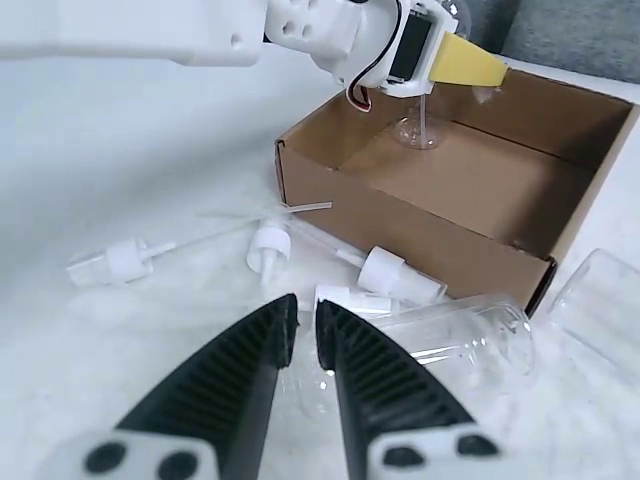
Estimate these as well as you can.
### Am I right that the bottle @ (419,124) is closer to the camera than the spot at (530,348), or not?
Nope.

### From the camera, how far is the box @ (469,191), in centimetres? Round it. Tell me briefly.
The box @ (469,191) has a depth from the camera of 30 centimetres.

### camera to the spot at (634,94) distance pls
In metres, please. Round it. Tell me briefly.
The camera sees the spot at (634,94) at a depth of 0.39 metres.

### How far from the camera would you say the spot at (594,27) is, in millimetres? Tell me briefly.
The spot at (594,27) sits 386 millimetres from the camera.

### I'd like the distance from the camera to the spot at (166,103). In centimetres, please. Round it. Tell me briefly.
The distance between the lens and the spot at (166,103) is 38 centimetres.

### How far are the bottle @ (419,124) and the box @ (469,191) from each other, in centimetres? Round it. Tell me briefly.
The Euclidean distance from the bottle @ (419,124) to the box @ (469,191) measures 8 centimetres.

